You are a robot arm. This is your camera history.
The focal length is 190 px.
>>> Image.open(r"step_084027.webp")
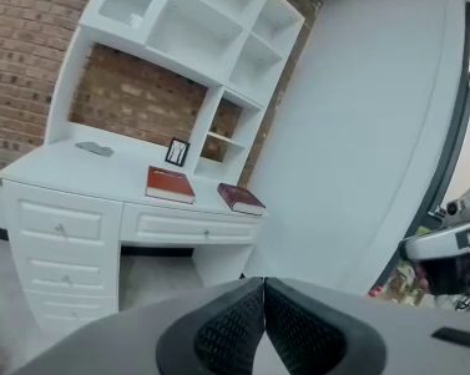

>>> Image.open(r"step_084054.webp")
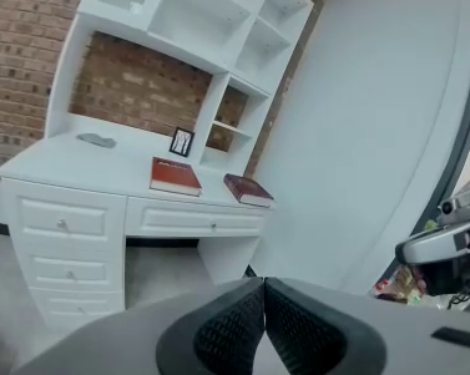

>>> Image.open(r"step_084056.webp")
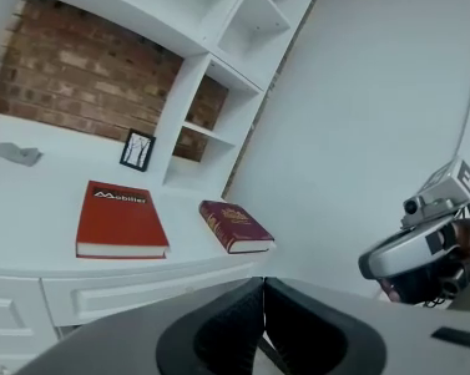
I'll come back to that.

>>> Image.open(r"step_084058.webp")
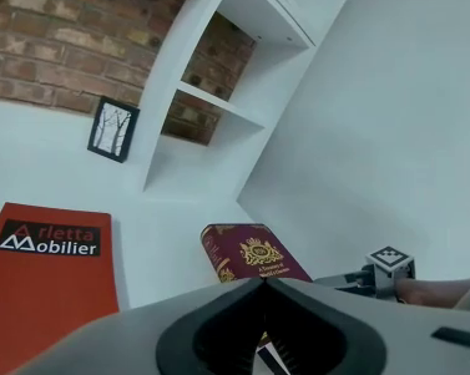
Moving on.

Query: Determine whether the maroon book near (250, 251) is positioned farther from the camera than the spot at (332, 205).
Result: no
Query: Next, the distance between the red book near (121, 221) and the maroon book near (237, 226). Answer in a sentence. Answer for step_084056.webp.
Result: I get 30.5 cm.
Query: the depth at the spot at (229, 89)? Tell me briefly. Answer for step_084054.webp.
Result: Maybe 115.9 cm.
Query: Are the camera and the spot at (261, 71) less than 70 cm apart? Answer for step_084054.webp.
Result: no
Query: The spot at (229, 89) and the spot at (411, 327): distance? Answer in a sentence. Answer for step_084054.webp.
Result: My estimate is 132.2 cm.
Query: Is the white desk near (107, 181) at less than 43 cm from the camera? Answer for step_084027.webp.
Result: no
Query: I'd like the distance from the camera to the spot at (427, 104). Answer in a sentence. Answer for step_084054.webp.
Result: Its depth is about 54.9 cm.
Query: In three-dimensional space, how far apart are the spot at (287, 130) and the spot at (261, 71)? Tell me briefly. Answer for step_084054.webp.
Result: approx 44.6 cm
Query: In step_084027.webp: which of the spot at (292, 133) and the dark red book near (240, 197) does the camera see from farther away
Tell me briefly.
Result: Looks like the spot at (292, 133).
